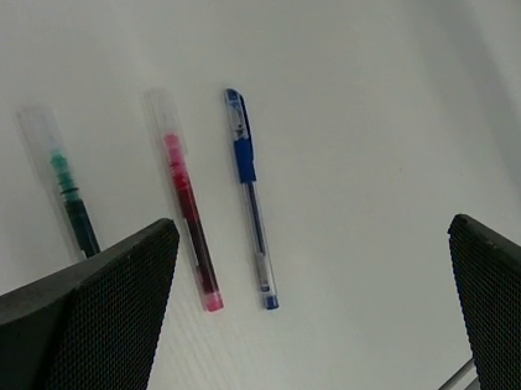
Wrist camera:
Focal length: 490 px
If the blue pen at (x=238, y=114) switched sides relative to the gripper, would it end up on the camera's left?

no

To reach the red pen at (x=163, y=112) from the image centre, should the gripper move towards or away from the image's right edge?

away from

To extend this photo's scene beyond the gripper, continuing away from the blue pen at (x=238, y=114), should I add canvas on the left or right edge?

right

